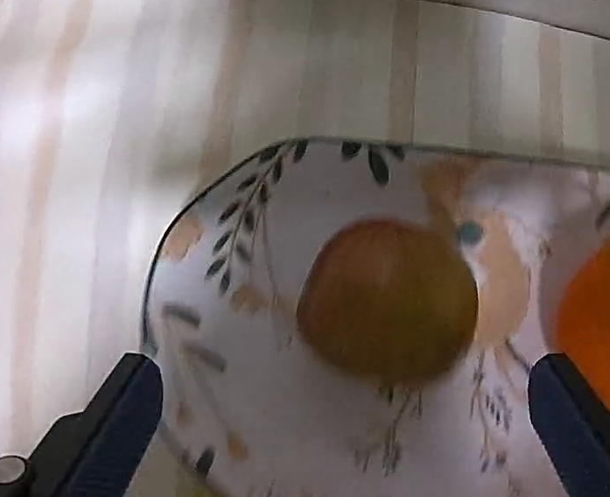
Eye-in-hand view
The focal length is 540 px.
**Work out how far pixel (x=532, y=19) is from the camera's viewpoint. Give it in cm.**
24.7

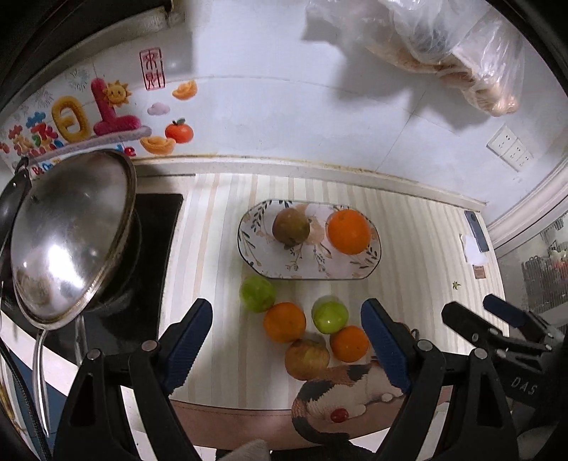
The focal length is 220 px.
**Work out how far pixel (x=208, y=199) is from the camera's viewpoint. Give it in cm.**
42.8

